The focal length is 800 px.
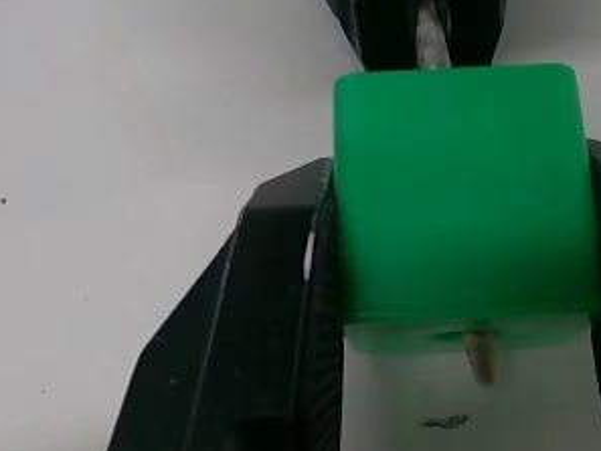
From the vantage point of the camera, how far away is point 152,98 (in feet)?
0.39

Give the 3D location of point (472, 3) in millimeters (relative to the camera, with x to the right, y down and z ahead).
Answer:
(22, -28, 96)

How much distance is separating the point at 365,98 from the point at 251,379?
0.110 feet

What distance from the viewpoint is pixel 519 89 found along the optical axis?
8.2 centimetres

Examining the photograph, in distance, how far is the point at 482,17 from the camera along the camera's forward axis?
0.10m

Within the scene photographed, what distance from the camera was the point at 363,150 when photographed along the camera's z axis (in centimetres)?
8.3

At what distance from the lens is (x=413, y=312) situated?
0.08 m

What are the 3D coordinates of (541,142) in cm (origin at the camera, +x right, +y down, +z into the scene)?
(2.5, -0.8, 8.0)

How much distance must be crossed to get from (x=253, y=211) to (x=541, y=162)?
0.097 ft

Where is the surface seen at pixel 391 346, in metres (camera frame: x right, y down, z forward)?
(0.011, 0.014, 0.095)

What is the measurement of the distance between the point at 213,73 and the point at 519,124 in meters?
0.05

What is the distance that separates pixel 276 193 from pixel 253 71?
39mm

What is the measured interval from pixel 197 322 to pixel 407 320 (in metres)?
0.02

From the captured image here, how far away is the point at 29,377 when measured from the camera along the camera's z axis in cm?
11.1

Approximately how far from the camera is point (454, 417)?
9.8cm

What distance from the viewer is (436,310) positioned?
7.9cm

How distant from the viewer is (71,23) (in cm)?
12.6
